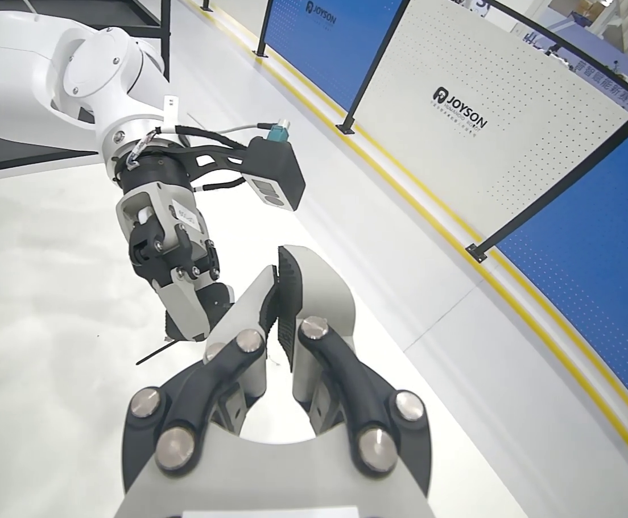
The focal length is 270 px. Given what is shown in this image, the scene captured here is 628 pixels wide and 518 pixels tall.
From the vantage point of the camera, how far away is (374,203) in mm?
1742

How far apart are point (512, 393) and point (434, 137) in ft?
4.696

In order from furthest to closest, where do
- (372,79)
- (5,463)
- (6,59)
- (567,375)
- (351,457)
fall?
(372,79) > (567,375) > (5,463) > (6,59) > (351,457)

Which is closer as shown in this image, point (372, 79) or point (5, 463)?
point (5, 463)

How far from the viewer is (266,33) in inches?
87.13

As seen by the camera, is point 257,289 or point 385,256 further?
point 385,256

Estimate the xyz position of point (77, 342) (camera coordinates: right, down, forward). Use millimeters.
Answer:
(-321, 116, 342)

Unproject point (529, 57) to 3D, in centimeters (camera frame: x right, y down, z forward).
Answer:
(103.8, -96.0, 129.4)

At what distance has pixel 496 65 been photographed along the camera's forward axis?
4.555 ft

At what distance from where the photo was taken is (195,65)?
196.0 cm

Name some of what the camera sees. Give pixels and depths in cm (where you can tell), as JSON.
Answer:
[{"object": "zip tie", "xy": [155, 354]}, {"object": "tabletop", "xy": [45, 268], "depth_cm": 37.2}]

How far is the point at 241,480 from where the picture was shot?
5.5 cm

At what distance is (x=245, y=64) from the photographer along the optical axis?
223.3 cm

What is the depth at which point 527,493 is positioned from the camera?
3.619 feet

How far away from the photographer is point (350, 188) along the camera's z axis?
1742 mm

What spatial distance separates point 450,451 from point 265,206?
548 millimetres

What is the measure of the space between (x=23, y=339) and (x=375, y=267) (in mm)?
1312

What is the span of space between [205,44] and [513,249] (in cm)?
285.9
